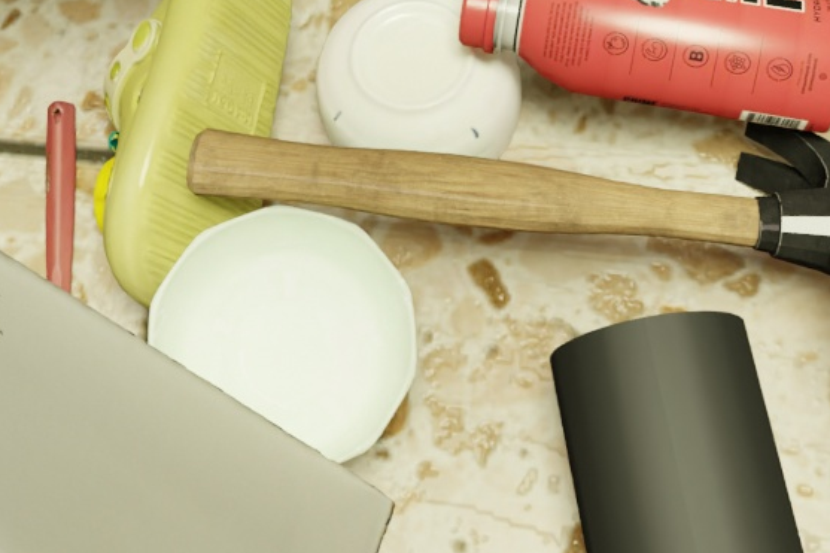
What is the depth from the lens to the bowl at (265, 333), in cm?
61.4
